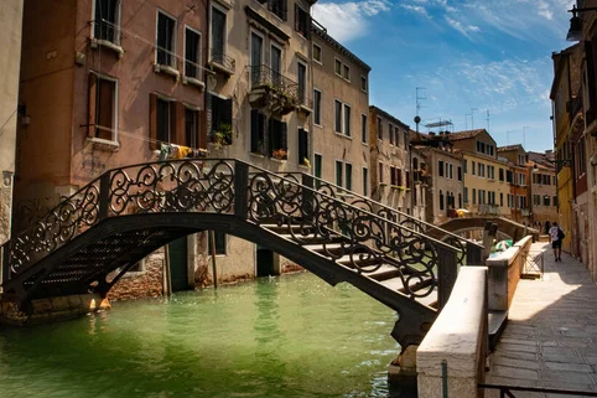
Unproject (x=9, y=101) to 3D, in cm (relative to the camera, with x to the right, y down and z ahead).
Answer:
(-601, -203, 1056)

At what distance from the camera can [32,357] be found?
7.90m

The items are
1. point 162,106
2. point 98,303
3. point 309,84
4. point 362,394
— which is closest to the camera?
point 362,394

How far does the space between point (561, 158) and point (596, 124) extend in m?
18.7

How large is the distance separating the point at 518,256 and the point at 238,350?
7.43 metres

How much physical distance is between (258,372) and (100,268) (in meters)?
5.68

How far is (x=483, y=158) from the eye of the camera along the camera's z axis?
49.1 meters

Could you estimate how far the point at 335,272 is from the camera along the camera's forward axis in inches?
267

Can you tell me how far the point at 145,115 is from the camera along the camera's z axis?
14.3m

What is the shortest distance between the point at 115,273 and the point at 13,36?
6.29 meters

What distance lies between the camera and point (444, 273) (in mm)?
6233

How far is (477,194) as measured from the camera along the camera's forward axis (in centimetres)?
4799

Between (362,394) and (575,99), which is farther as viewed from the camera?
(575,99)

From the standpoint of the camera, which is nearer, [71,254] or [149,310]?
[71,254]

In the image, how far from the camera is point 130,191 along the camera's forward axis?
13.4 m

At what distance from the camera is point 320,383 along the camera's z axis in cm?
667

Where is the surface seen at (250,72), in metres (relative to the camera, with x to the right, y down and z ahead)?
(-1.78, -4.71, 19.17)

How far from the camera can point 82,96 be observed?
40.7ft

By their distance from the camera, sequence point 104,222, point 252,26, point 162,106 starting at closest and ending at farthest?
point 104,222 → point 162,106 → point 252,26

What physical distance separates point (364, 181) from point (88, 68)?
19.1m

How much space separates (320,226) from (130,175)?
8048 millimetres

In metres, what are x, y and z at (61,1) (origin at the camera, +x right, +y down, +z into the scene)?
(-5.88, -4.88, 12.63)
